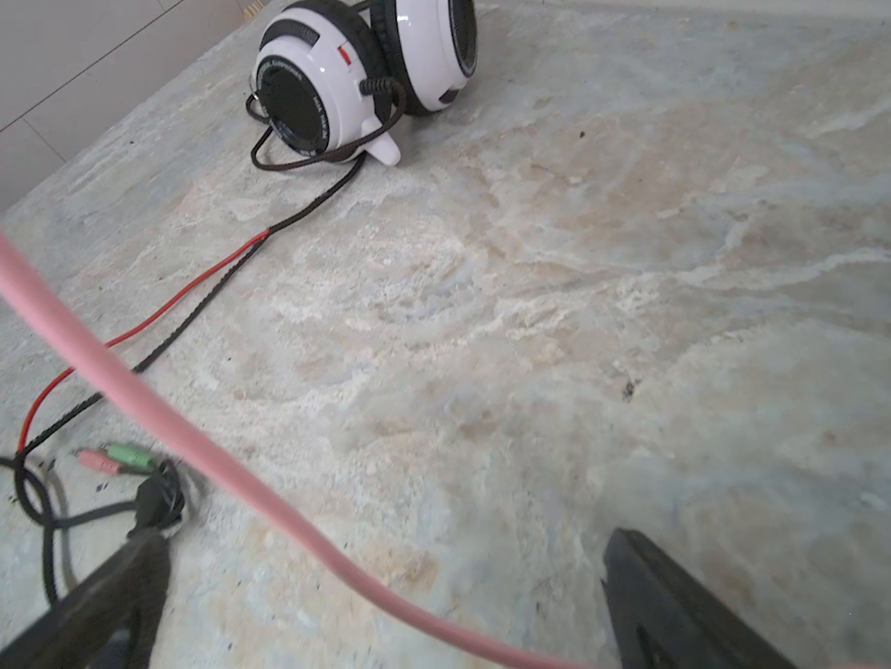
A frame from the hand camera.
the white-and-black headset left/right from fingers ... left: 2.5 centimeters
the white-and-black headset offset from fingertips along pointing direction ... 24.7 centimeters
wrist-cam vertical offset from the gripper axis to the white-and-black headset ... up: 7.8 centimeters
